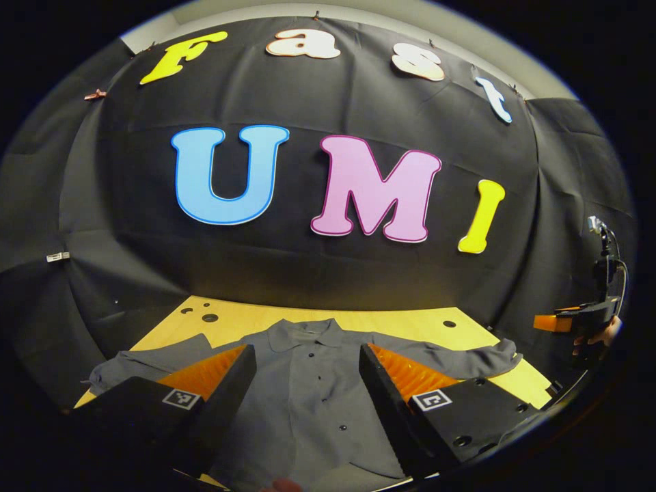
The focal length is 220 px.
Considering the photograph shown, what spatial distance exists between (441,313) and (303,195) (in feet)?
2.35

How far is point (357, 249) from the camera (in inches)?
24.94

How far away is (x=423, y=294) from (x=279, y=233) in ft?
1.83

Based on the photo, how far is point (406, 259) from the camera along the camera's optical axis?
661mm

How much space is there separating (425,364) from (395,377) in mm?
501

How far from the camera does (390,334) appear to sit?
617 mm

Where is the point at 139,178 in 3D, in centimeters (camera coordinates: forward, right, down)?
(46.4, -57.9, -24.8)

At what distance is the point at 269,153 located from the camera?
50.6 cm

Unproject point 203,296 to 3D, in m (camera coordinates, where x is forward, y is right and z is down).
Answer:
(0.708, -0.463, 0.218)

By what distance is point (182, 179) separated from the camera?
19.31 inches

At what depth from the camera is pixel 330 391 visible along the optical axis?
0.38m

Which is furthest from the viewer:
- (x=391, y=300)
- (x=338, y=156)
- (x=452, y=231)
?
(x=391, y=300)

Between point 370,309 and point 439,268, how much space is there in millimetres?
296

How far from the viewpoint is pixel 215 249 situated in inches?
23.59

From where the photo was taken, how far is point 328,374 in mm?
432

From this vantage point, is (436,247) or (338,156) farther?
(436,247)

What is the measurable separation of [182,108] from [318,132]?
1.391 feet

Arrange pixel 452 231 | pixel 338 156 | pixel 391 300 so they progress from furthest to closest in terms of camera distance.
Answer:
pixel 391 300 → pixel 452 231 → pixel 338 156

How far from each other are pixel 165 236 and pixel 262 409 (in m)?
0.62

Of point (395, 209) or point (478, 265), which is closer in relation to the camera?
point (395, 209)

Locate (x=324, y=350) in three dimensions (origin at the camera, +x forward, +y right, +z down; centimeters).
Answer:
(52.4, -0.3, 31.5)

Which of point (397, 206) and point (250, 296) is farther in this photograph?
point (250, 296)

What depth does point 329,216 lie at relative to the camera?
0.58 m
